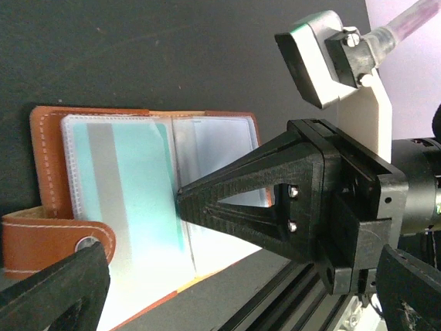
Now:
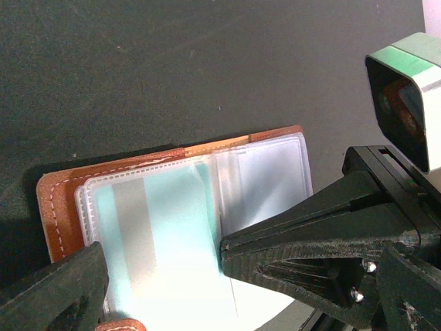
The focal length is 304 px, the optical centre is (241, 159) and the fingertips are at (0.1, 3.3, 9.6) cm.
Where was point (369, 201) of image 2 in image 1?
[291, 144]
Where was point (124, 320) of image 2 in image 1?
[95, 222]
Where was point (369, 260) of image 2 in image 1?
[290, 184]
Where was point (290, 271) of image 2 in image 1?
[239, 217]
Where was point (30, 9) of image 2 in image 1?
out of view
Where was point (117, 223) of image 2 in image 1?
[91, 153]
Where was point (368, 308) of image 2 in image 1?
[303, 237]
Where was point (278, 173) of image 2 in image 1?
[229, 144]
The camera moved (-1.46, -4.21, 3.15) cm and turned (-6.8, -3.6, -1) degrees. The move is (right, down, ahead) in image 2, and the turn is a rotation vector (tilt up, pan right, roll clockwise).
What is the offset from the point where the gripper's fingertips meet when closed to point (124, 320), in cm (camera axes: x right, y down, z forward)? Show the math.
In image 1: (95, 222)
Lens distortion: small
Corrected for the turn = (95, 222) rotated by (6.8, 3.6, 1) degrees = (119, 182)
Shift in y = 182 - 320 = -138 px
Pixels from centre = 182 - 159 = 23 px
Depth = (focal length * move down - pixels from centre * move ahead) / shift = (304 * (-4.21) - 23 * 3.15) / (-138) = (-1279.84 - 72.45) / (-138) = -1352.29 / (-138) = 9.8 cm
Right of the camera = (x - centre x) * depth / focal length = (124 - 241) * 9.8 / 304 = -3.8 cm
Down from the camera = (y - centre y) * depth / focal length = (320 - 159) * 9.8 / 304 = 5.2 cm
Offset = (right, down, depth) - fingertips = (-3.8, 5.2, 9.8) - (0.1, 3.3, 9.6) = (-3.9, 1.9, 0.2) cm
Is that point where the fingertips would close? no
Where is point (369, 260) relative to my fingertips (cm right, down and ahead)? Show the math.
In image 1: (290, 184)
Lens distortion: small
Corrected for the turn = (290, 184) rotated by (6.8, 3.6, 1) degrees = (310, 149)
Shift in y = 149 - 260 = -111 px
Pixels from centre = 149 - 159 = -10 px
Depth = (focal length * move down - pixels from centre * move ahead) / shift = (304 * (-4.21) - (-10) * 3.15) / (-111) = (-1279.84 - (-31.5)) / (-111) = -1248.34 / (-111) = 11.2 cm
Right of the camera = (x - centre x) * depth / focal length = (369 - 241) * 11.2 / 304 = 4.7 cm
Down from the camera = (y - centre y) * depth / focal length = (260 - 159) * 11.2 / 304 = 3.7 cm
Offset = (right, down, depth) - fingertips = (4.7, 3.7, 11.2) - (0.1, 3.3, 9.6) = (4.6, 0.4, 1.6) cm
Is that point where the fingertips would close? maybe
